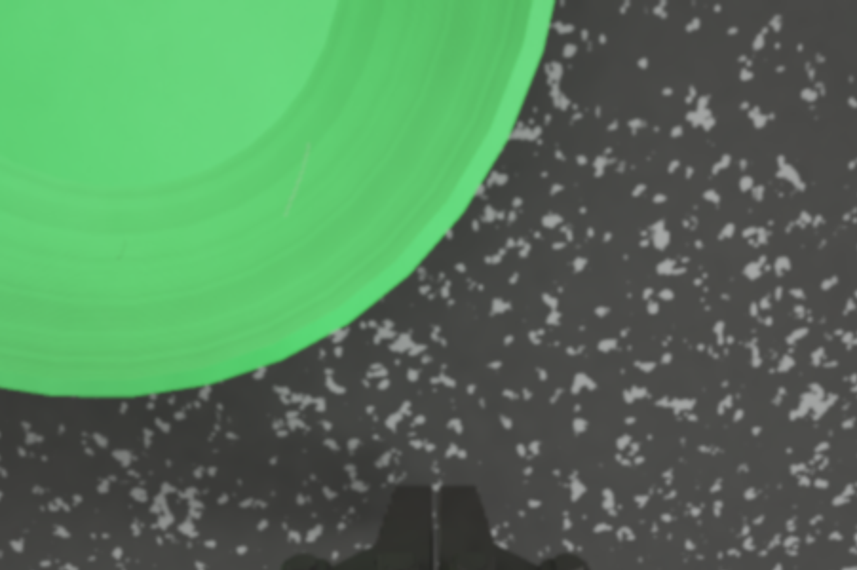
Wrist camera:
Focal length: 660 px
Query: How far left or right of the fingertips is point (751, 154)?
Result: The lateral move that lines the hand up with point (751, 154) is 0.061 m right.
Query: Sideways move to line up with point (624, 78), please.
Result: To be in line with point (624, 78), the fingertips should slide 0.035 m right.
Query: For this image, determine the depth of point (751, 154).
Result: Point (751, 154) is at a depth of 0.127 m.
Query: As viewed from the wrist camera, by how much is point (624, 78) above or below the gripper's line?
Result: For the arm to point straight at point (624, 78), its up/down shift in the gripper's own frame is 0.089 m up.
